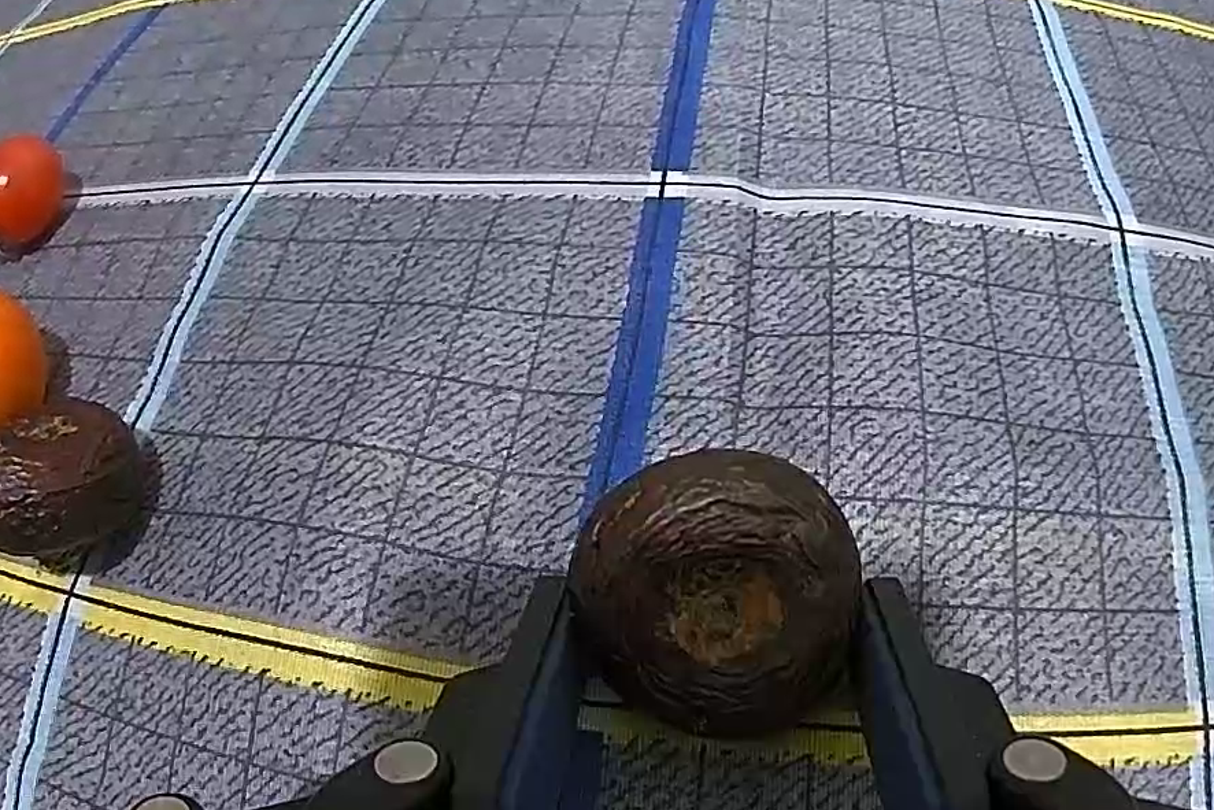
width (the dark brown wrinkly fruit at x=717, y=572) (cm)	3.9
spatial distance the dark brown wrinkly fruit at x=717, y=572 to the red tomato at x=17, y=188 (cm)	20.7
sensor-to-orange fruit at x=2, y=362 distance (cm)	12.8
